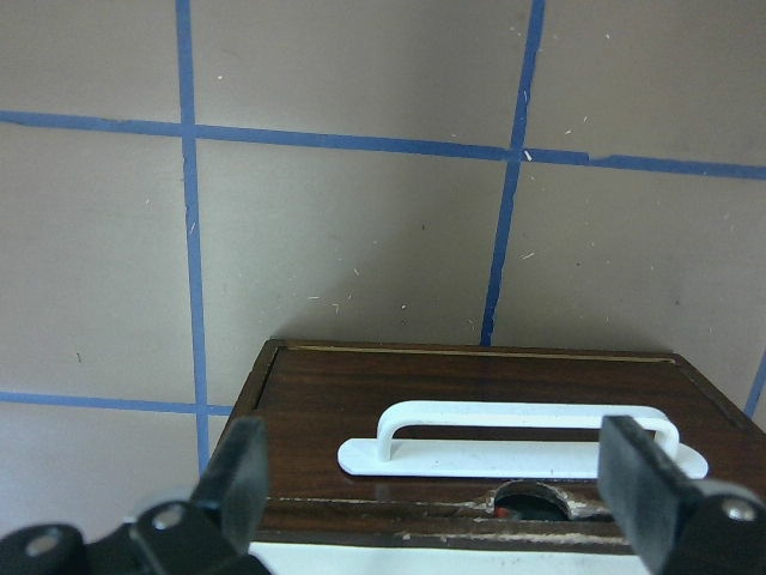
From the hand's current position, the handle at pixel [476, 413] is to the right.
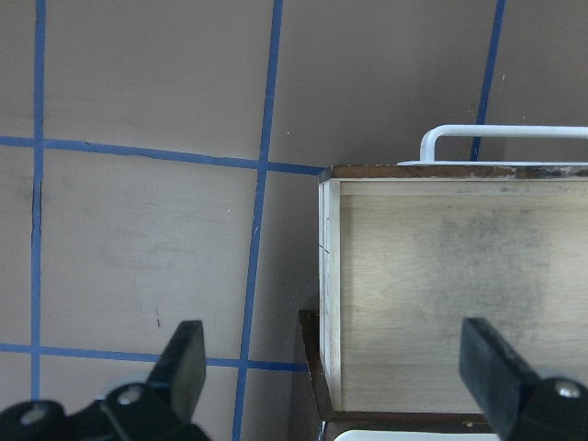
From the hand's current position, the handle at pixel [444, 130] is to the right.
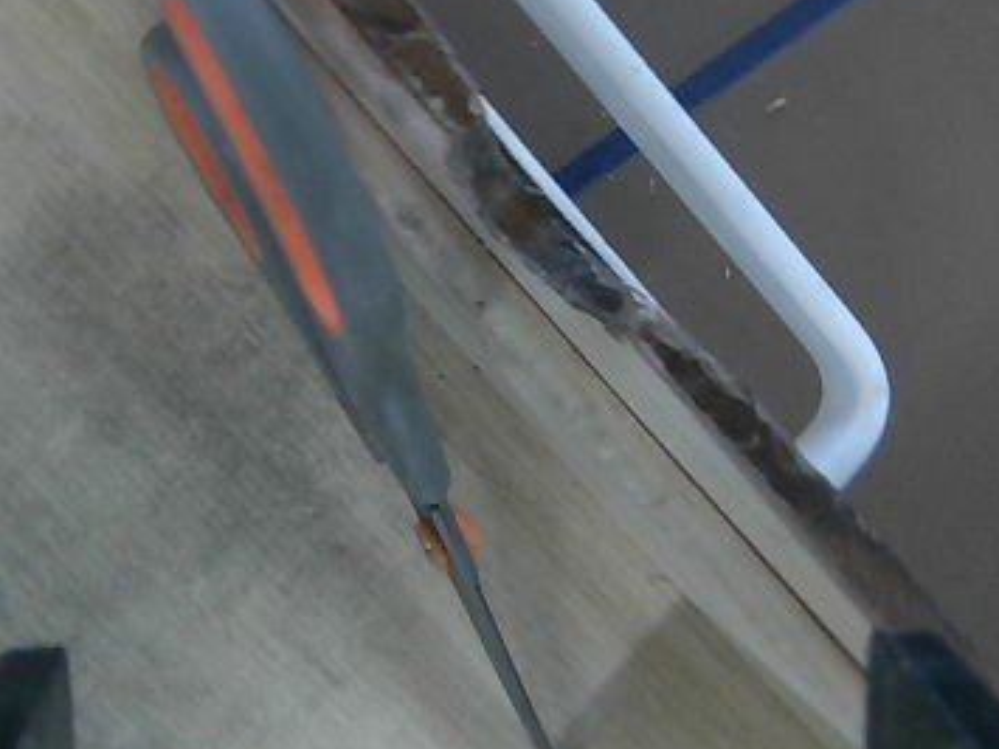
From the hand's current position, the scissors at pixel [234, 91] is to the left.
